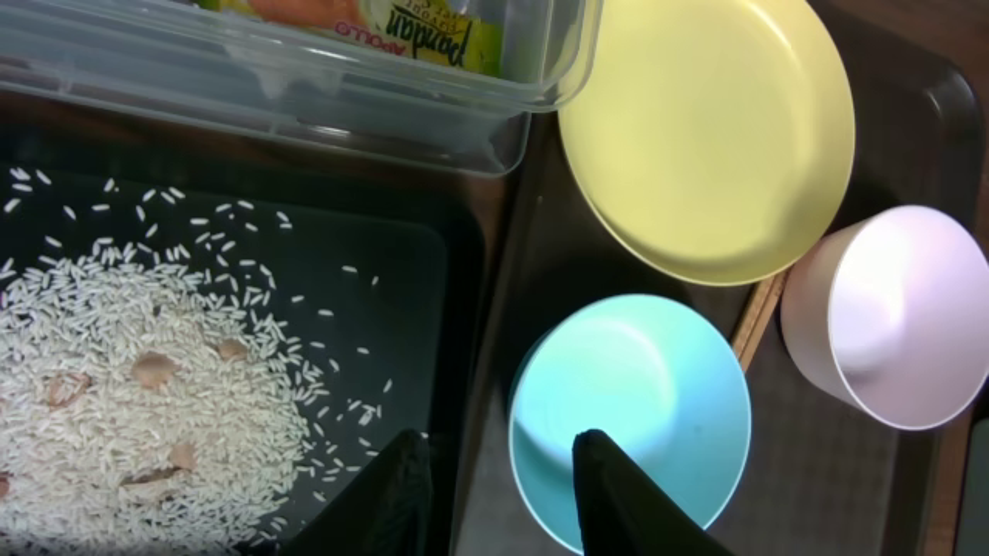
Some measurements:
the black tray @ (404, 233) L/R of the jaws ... left
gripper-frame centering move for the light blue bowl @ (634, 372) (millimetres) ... 74 right, then 94 down
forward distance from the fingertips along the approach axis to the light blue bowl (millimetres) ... 153
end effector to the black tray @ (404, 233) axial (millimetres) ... 163
